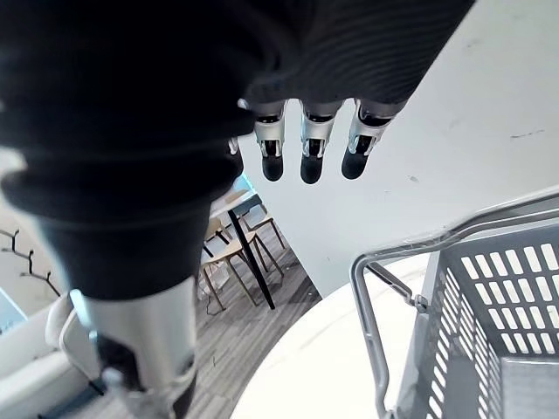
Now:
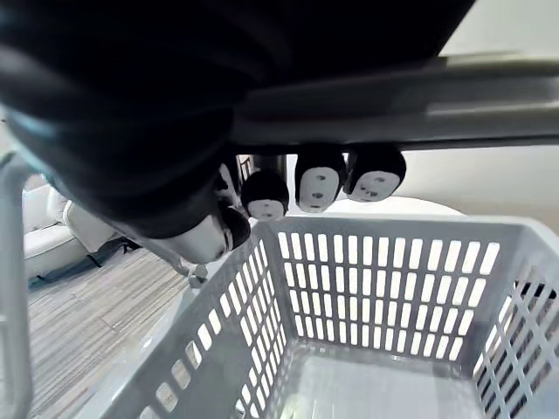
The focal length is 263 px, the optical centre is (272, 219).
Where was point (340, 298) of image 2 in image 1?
out of view
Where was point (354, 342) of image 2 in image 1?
out of view
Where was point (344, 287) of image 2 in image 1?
out of view
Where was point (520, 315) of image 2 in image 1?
out of view
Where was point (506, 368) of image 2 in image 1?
out of view
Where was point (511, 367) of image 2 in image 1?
out of view
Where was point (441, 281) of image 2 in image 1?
out of view
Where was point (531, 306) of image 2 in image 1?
out of view
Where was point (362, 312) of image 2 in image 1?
out of view
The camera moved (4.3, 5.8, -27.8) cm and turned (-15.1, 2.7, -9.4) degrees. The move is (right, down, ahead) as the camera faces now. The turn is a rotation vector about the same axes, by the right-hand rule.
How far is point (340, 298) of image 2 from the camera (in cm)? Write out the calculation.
Match in image 1: out of view, so can't triangulate
Depth by eye ≈ 30.4 cm
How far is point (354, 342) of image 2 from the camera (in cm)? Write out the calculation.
Match in image 1: out of view, so can't triangulate
Depth by eye ≈ 33.0 cm
